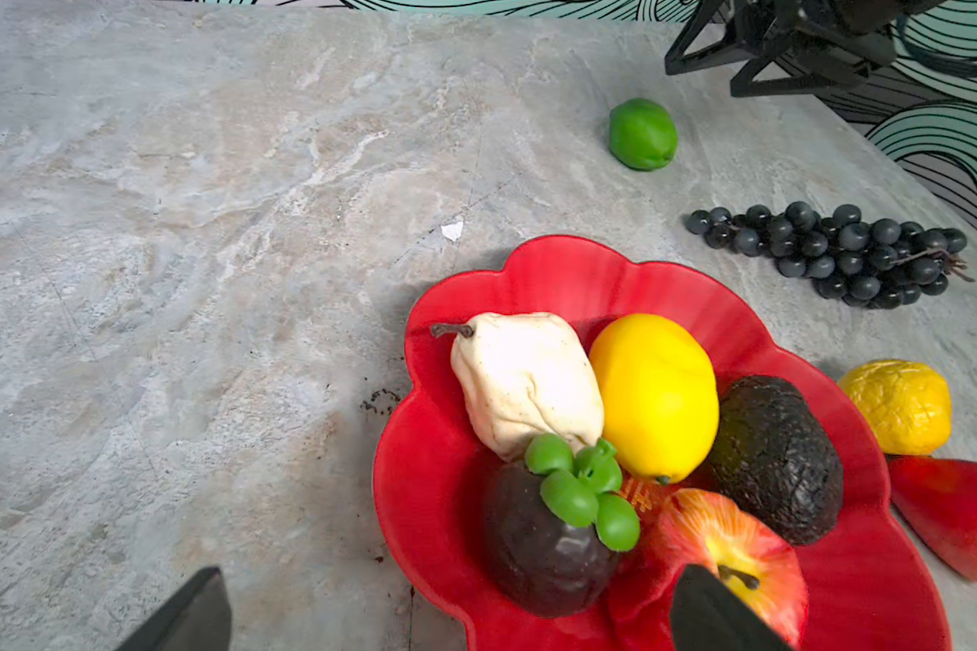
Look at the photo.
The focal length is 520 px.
Question: To stack the mangosteen on top of the avocado, which way across the picture must the mangosteen be moved, left or right?
A. right B. left
Answer: A

Question: If the mangosteen started tipping sideways toward the avocado, which side of the mangosteen, left or right as the camera sees it, would need a brace?
A. right B. left
Answer: A

Question: As the camera sees it, are both 'the gripper isn't right of the apple' and 'the apple isn't left of the gripper' true?
A. no B. yes
Answer: B

Question: To centre the apple by trimming the frame, which side should I trim, left or right?
A. left B. right
Answer: A

